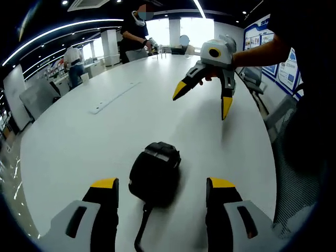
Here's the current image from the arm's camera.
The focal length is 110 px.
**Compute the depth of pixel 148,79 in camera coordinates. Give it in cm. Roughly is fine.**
56

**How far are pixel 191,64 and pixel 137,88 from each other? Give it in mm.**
702

